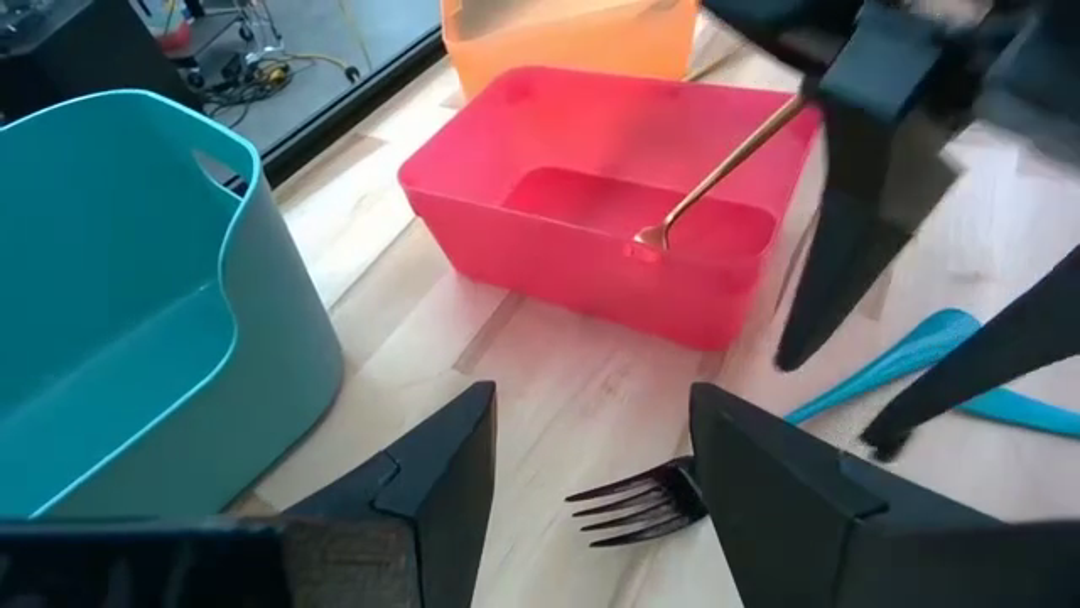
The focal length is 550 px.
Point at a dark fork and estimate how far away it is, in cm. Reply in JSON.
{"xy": [640, 497], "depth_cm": 22.1}
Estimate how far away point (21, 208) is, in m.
0.272
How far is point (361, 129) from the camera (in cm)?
45.4
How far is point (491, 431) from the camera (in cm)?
9.6
